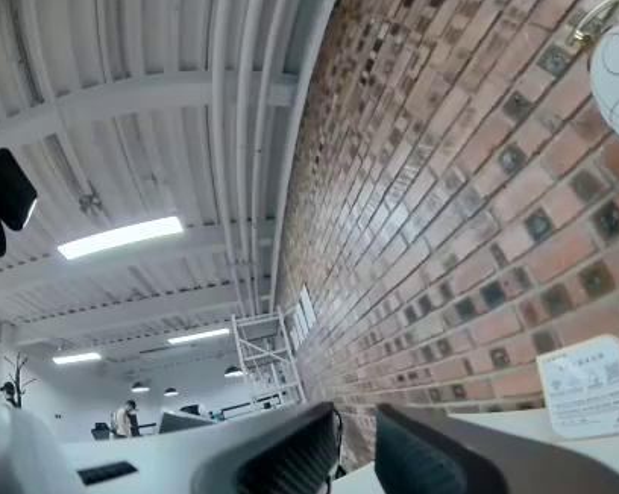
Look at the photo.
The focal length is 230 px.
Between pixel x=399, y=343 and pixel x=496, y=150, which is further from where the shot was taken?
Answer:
Pixel x=399, y=343
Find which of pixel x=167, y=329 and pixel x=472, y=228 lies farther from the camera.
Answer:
Pixel x=167, y=329
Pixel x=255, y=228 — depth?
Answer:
234.0 centimetres
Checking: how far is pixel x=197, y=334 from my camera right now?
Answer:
392.3 centimetres
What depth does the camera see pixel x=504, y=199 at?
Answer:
31.4 centimetres
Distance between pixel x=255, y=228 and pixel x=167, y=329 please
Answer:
364.9 centimetres
